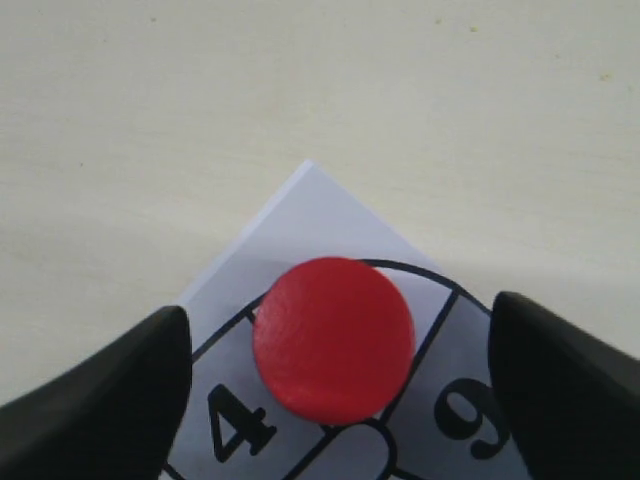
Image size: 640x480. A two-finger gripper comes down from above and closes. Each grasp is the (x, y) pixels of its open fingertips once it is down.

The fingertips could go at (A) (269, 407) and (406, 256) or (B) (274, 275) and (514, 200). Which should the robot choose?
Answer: A

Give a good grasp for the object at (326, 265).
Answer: [[287, 241], [399, 433]]

